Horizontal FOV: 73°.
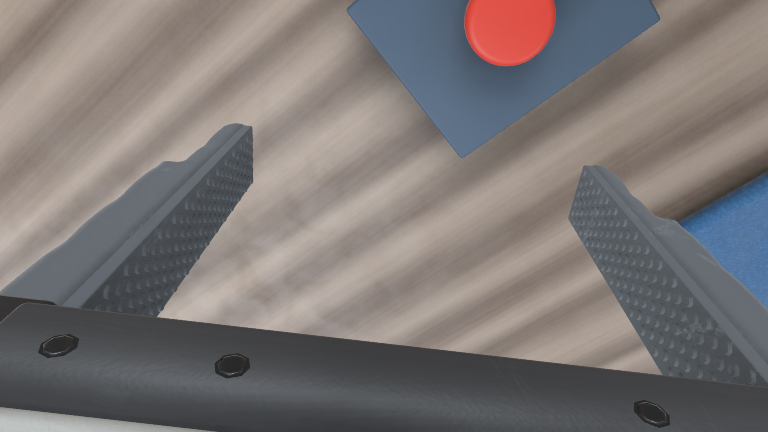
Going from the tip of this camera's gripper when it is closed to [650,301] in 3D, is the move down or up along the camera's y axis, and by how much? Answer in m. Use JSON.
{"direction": "down", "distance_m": 0.040}

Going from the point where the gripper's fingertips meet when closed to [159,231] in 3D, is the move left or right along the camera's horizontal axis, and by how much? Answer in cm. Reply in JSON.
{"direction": "left", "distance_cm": 6.7}

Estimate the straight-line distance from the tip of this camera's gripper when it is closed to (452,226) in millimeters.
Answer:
178

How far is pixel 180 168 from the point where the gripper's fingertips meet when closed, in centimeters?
8.9

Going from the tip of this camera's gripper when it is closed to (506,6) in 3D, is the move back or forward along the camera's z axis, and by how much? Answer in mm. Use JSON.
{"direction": "forward", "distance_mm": 43}

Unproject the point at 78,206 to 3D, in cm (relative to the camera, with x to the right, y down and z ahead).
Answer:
(-22.8, -0.7, 38.7)

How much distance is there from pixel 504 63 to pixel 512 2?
2.9cm

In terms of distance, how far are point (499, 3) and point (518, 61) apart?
0.030 meters

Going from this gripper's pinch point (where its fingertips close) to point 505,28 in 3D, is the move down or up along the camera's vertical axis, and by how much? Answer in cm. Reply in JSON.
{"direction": "up", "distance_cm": 7.5}

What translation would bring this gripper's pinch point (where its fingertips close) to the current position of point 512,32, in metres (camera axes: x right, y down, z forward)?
(0.051, -0.073, 0.048)

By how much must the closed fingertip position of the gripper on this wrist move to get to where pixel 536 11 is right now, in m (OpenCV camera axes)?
(0.061, -0.082, 0.043)

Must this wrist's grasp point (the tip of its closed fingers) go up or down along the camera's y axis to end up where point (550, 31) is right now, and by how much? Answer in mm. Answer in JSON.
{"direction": "up", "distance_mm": 73}

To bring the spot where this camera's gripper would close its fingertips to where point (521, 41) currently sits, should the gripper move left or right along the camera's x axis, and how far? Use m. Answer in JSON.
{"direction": "right", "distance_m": 0.056}

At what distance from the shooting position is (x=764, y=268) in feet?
1.192

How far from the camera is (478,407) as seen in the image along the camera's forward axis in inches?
2.75

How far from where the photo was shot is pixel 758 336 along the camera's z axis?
109 millimetres

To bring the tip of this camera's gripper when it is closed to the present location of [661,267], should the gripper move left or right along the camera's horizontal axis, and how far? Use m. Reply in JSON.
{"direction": "right", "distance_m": 0.062}

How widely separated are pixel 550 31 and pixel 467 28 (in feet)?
0.133

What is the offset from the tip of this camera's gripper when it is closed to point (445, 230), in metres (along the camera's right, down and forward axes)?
(0.033, 0.028, 0.174)

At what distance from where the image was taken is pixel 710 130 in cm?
33.7
